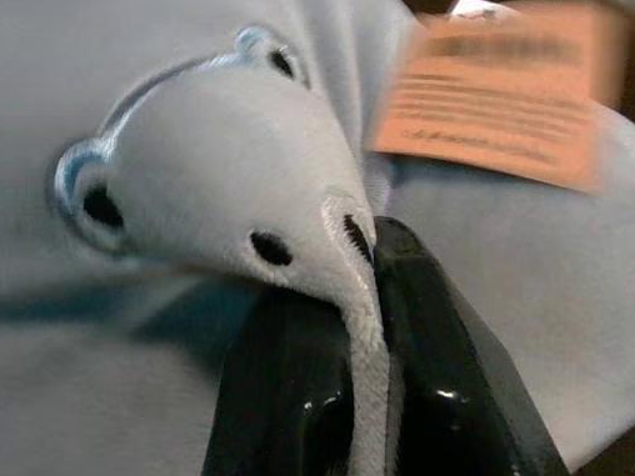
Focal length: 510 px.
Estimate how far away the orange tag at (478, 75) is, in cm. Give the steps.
True span ≈ 4.7 cm
Opposite edges: (403, 61), (597, 99)
Span in the image = √((597 − 403)² + (99 − 61)²) = 198 px
Depth = focal length × true span ÷ span in the image = 510 × 4.7 ÷ 198 = 12.1 cm
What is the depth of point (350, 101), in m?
0.118
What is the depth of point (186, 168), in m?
0.071
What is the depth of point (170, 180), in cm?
7.1
